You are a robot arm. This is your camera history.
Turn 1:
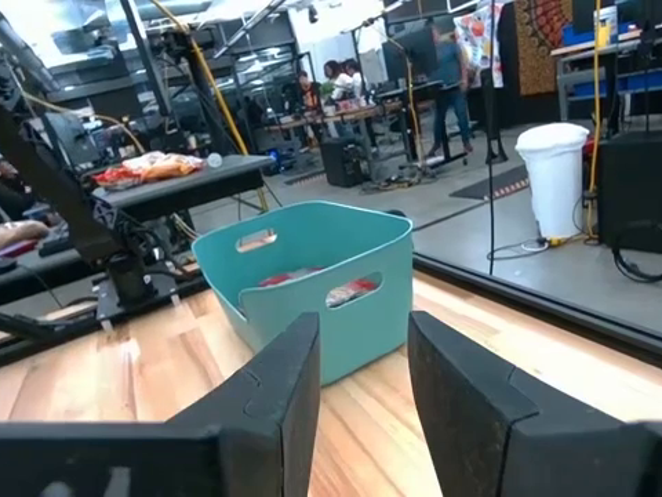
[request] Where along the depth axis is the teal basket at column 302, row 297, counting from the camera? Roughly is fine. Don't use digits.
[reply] Thirty-seven centimetres
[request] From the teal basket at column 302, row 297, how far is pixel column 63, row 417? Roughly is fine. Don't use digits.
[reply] Thirty-one centimetres
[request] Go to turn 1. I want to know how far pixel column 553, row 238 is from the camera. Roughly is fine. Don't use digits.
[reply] Two hundred sixty-one centimetres
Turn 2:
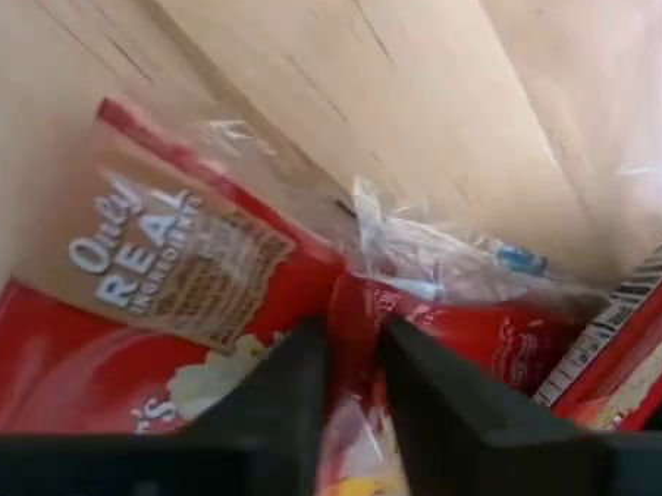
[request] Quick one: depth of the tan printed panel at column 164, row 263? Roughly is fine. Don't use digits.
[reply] Eight centimetres
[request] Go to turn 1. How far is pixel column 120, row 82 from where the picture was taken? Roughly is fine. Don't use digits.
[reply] Four hundred fifty-three centimetres
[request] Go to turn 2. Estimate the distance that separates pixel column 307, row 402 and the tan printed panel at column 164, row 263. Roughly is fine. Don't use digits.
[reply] Four centimetres
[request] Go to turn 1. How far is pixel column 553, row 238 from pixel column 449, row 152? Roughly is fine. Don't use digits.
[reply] Two hundred forty-eight centimetres
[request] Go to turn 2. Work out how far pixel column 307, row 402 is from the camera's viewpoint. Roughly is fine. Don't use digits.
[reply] Eight centimetres
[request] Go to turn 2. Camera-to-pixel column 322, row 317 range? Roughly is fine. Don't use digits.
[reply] Ten centimetres
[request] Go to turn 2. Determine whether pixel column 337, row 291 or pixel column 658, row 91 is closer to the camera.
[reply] Pixel column 337, row 291
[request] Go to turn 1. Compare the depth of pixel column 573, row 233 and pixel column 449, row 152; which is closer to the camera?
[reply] Pixel column 573, row 233
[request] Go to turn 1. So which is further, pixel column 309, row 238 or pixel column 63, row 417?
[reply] Pixel column 309, row 238
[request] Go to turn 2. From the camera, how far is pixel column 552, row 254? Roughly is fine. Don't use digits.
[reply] Fourteen centimetres
